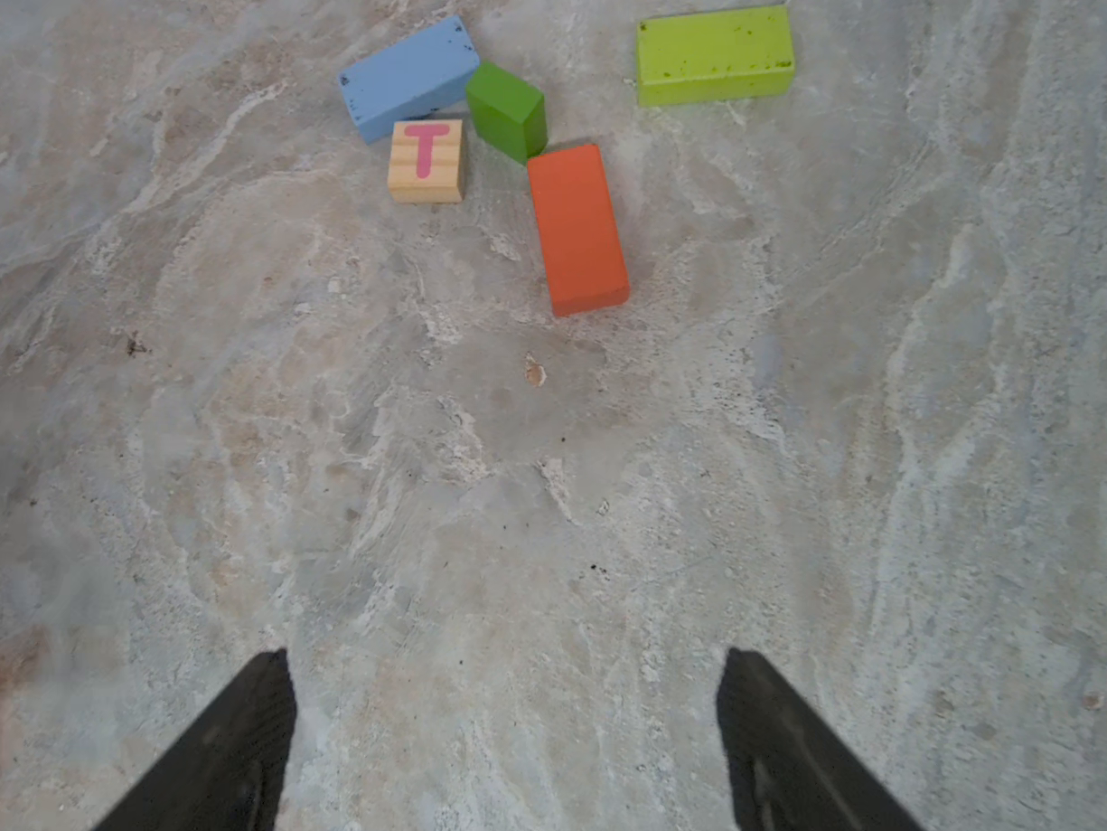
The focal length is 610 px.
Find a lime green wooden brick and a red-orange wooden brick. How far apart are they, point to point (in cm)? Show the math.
Lime green wooden brick: at (715, 51), depth ~ 25.0 cm
Red-orange wooden brick: at (577, 231), depth ~ 23.8 cm
Difference across the image ~ 9.2 cm
Depth difference = 25.0 - 23.8 = 1.2 cm
Distance = sqrt(difference across the image**2 + depth difference**2) = sqrt(9.2**2 + 1.2**2) = 9.3 cm
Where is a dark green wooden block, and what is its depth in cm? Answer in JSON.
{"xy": [507, 113], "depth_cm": 24.0}
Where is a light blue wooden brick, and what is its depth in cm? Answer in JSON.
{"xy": [407, 80], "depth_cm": 26.7}
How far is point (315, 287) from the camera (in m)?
0.264
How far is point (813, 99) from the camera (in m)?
0.255
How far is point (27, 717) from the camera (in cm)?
23.3
